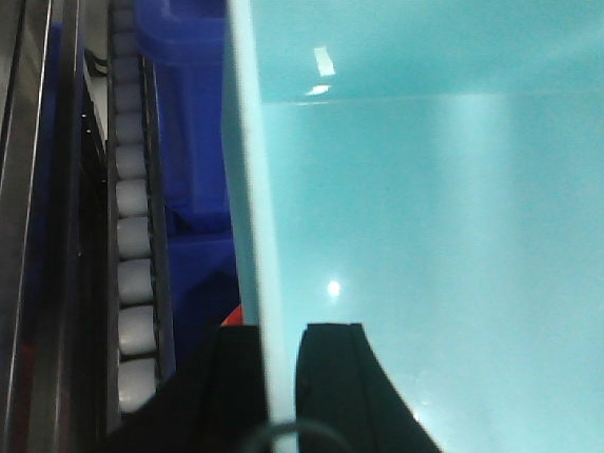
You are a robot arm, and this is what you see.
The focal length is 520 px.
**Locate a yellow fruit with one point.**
Not in frame

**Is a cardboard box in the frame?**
Nope

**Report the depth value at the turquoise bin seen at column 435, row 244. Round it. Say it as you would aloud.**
Eight inches

